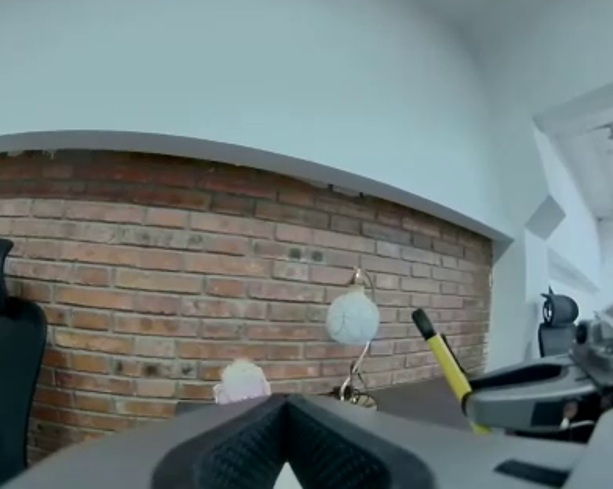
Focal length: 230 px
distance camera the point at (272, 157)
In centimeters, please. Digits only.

59.2

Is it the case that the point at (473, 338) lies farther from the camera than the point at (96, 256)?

Yes

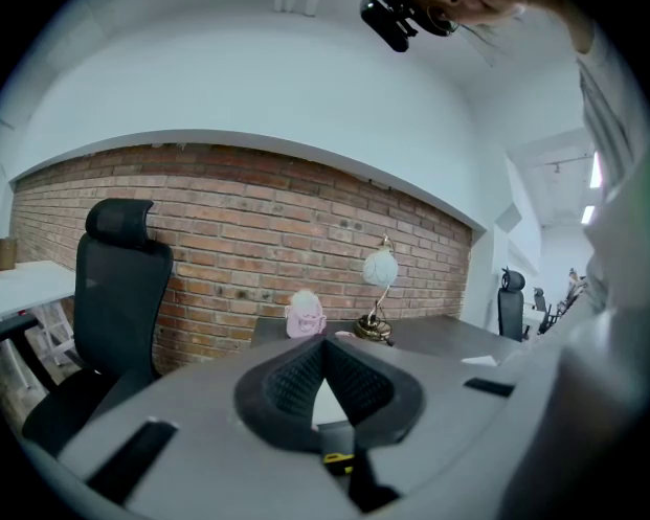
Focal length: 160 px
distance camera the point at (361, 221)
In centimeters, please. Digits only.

70.1

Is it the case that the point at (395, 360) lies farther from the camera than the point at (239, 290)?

No

